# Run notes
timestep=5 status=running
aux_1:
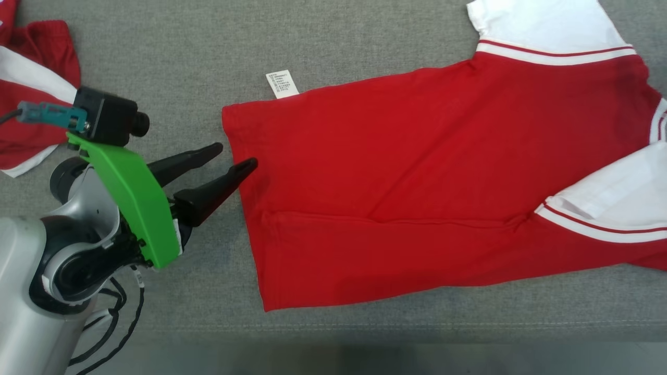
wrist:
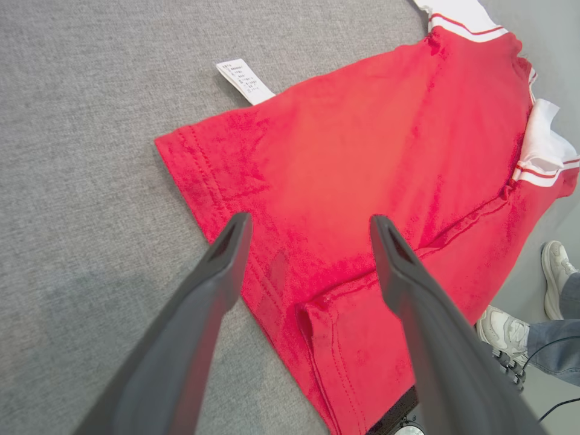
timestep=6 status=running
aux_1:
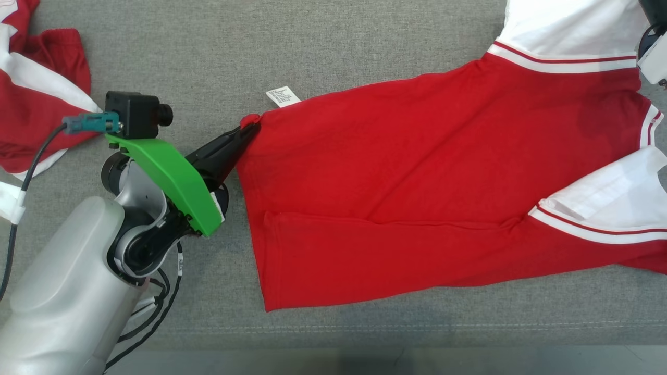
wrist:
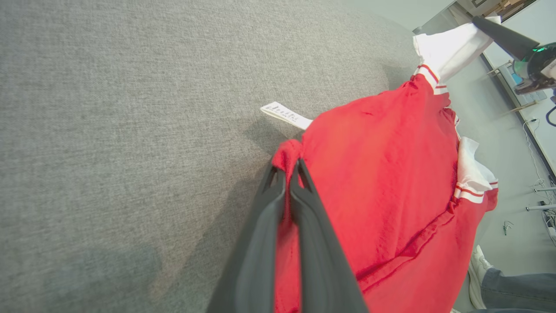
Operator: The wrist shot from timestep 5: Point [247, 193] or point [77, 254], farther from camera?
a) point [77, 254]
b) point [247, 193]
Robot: b)
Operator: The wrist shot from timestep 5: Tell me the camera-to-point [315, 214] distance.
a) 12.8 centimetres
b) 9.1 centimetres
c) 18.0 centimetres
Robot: c)
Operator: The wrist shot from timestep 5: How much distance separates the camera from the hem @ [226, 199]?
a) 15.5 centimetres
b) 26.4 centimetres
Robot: a)
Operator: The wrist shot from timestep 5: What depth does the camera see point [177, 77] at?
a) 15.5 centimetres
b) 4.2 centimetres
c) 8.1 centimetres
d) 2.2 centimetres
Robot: a)
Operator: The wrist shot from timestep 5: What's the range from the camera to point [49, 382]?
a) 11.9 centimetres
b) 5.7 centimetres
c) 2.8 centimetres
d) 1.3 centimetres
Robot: a)
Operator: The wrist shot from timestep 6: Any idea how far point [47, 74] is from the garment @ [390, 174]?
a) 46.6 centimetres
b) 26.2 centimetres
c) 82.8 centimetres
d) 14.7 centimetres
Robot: b)
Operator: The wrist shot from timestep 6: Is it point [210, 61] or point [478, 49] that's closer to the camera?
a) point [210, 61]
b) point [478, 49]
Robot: a)
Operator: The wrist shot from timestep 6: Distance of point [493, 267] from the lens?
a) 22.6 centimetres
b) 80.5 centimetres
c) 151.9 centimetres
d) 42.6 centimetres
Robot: b)
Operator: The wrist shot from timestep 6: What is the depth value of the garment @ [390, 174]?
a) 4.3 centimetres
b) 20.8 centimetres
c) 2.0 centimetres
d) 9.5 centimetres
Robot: b)
